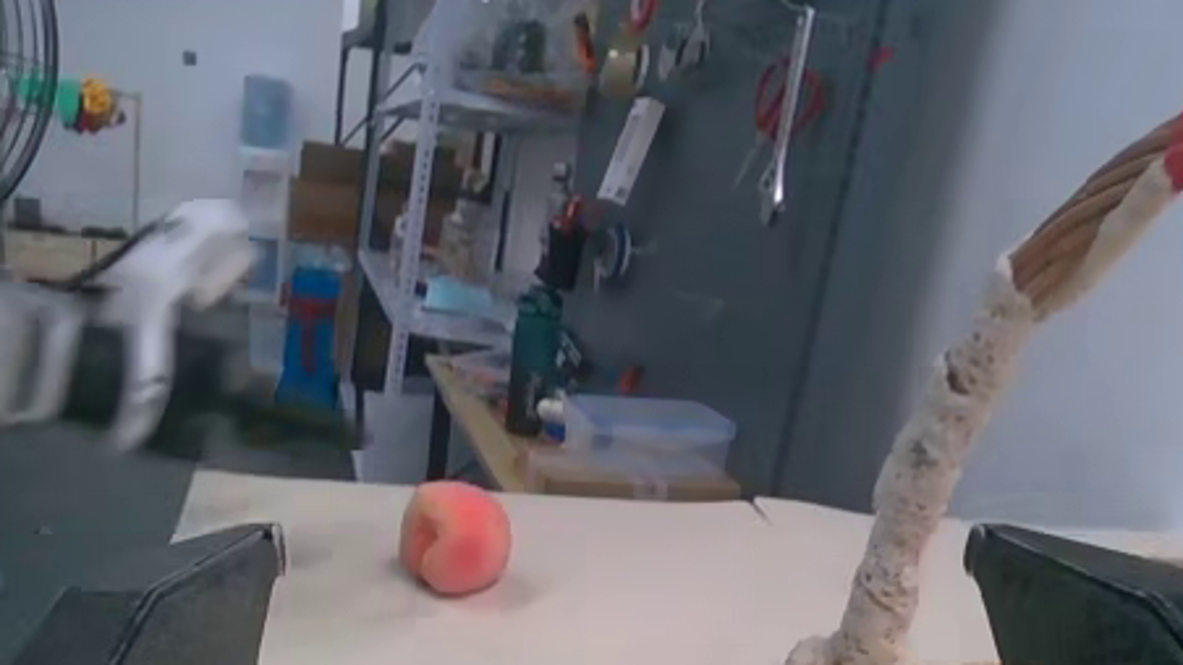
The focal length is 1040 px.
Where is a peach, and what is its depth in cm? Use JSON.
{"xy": [456, 538], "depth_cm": 52.1}
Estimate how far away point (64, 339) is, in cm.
41.5
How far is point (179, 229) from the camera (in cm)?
44.9
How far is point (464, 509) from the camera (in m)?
0.522
